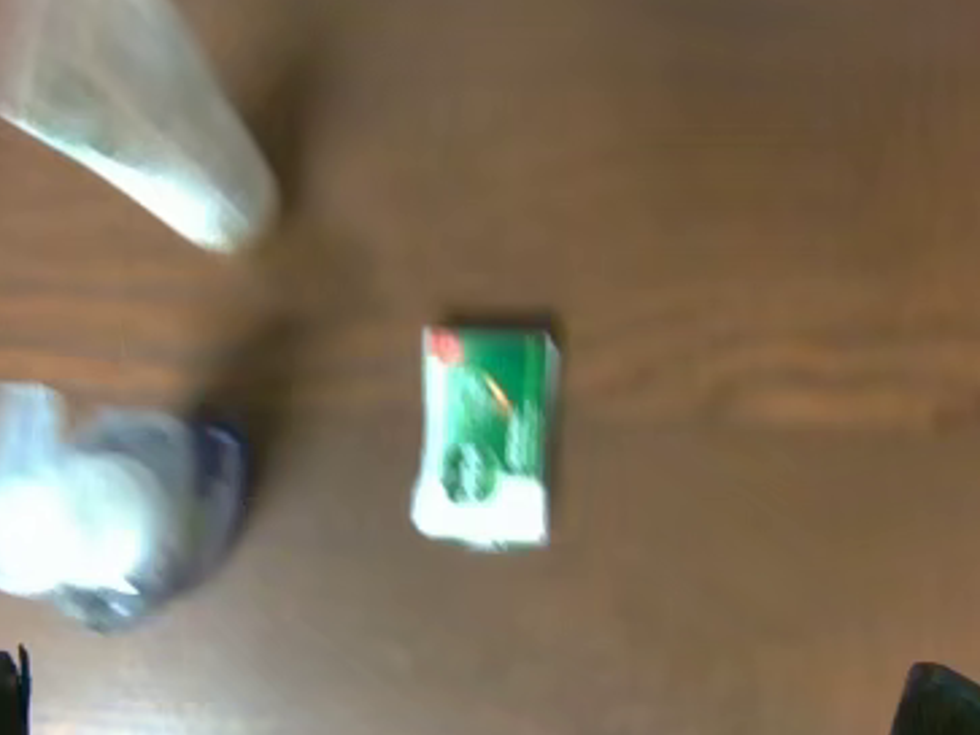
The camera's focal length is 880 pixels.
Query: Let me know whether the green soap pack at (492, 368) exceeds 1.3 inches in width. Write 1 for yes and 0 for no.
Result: 1
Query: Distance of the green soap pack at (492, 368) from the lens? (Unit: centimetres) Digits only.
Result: 37.9
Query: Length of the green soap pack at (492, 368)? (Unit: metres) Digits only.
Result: 0.094
